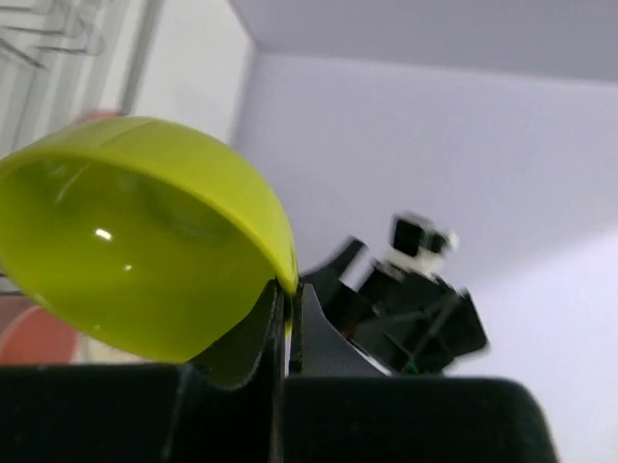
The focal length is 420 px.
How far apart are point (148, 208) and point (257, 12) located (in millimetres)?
765

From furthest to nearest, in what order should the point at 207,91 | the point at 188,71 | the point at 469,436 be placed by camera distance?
the point at 207,91
the point at 188,71
the point at 469,436

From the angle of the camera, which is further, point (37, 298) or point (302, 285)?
point (37, 298)

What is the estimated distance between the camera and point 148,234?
19.4 cm

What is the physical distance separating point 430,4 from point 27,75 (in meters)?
0.610

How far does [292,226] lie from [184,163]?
0.810 metres

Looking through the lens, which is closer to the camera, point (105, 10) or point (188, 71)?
point (105, 10)

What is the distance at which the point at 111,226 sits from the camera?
18.4cm

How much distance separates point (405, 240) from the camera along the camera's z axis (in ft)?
1.544

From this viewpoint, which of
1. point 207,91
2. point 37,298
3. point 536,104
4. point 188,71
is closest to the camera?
point 37,298

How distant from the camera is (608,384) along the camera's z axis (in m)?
0.771

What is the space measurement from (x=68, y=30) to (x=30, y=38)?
0.167 ft

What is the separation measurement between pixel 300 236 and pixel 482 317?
1.339 feet

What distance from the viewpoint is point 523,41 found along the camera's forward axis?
2.475 feet

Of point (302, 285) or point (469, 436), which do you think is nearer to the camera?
point (469, 436)

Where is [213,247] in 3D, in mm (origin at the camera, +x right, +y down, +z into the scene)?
(-44, 8, 196)

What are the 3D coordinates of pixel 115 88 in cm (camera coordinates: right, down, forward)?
(-25.4, -18.8, 55.3)

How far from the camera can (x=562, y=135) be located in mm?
841

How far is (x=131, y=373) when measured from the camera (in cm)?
3.3

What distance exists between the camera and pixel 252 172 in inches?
5.95

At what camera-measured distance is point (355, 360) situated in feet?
0.259

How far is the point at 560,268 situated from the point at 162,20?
82.5 centimetres

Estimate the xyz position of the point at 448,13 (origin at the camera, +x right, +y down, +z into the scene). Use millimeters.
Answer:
(240, -375, 723)
